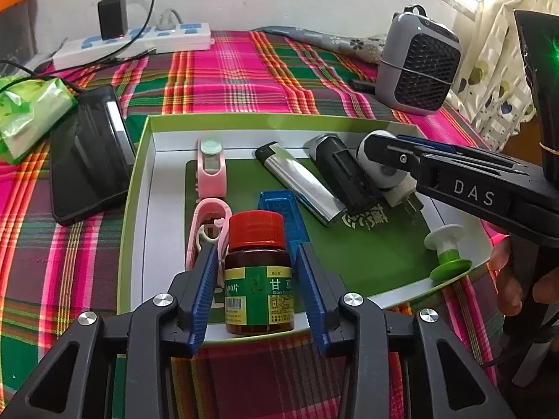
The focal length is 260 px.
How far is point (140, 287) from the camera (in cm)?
12.0
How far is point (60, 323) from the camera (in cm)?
10.1
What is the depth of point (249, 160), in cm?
19.7
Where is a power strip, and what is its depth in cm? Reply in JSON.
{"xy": [189, 37], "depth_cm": 32.0}
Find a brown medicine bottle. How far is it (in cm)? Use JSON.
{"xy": [259, 293], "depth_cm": 10.1}
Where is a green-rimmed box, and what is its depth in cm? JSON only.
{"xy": [378, 253], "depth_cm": 15.8}
